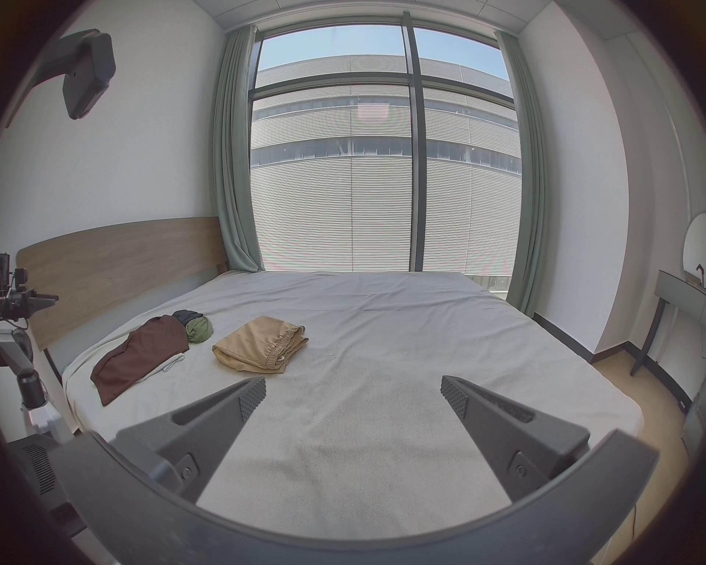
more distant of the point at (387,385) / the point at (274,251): the point at (274,251)
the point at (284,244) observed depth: 1.51 m
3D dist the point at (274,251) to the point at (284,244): 0.11 m
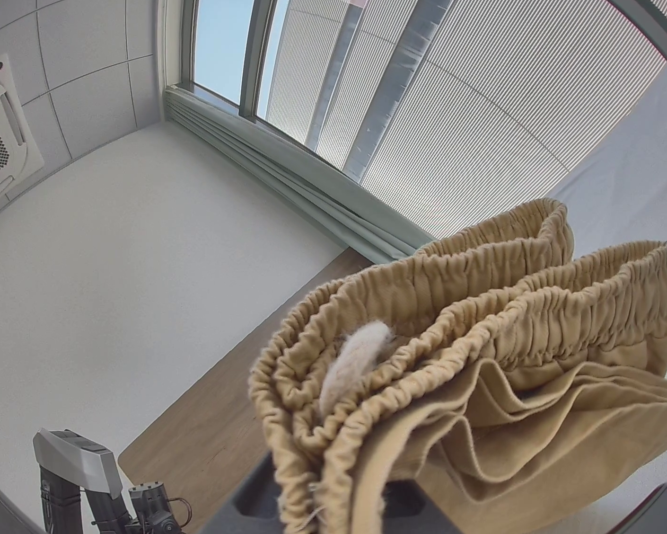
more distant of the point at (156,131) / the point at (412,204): the point at (156,131)
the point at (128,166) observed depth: 1.38 m
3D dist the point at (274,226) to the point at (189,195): 0.58 m
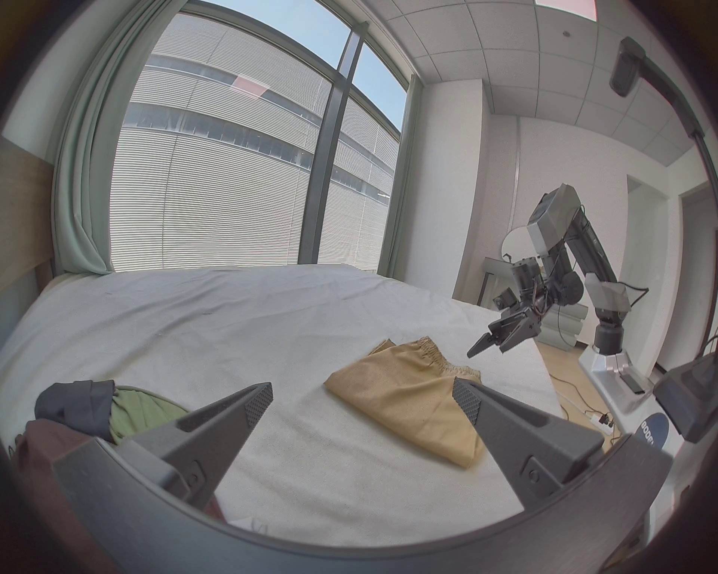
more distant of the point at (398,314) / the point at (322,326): the point at (398,314)
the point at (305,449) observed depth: 0.19 m
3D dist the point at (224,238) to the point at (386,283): 1.04 m
